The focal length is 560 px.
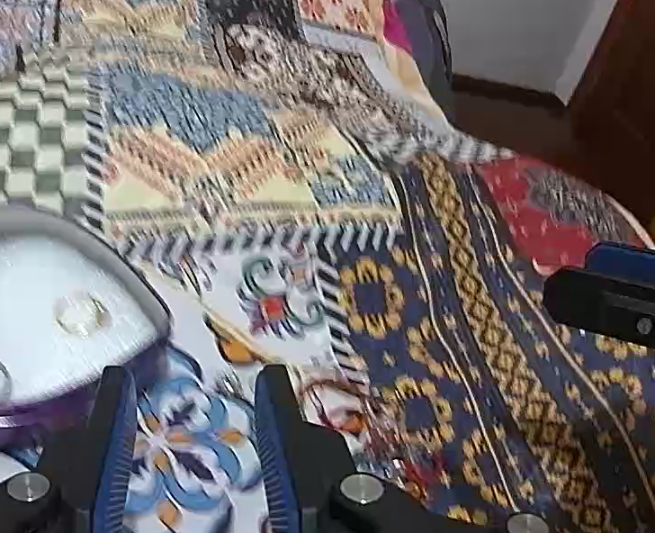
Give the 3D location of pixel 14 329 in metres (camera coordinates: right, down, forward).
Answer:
(-0.119, 0.025, 0.187)

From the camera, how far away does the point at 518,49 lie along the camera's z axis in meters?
1.986

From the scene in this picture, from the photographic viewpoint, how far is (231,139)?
0.312 metres

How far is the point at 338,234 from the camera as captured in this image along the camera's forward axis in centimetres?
30.0

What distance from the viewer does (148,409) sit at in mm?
210

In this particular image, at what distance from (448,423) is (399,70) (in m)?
0.631

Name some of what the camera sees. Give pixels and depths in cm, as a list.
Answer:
- heart-shaped purple jewelry box (35, 322): 19.3 cm
- patchwork bedspread (251, 133): 32.3 cm

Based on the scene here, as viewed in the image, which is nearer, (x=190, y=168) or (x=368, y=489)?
(x=368, y=489)

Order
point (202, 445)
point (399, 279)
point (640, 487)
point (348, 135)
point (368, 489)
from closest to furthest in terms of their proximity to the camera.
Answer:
point (368, 489)
point (202, 445)
point (640, 487)
point (399, 279)
point (348, 135)

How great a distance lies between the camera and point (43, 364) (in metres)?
0.182

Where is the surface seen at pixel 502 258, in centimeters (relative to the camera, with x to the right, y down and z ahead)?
(11.8, -0.4, 35.9)

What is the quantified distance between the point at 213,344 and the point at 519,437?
0.169m

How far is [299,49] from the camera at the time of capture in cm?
66.1

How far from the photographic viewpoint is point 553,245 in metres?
0.361

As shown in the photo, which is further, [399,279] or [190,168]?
[399,279]

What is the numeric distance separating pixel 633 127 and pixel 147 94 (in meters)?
2.046

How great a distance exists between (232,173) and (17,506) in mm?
245

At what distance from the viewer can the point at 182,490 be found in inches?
7.41
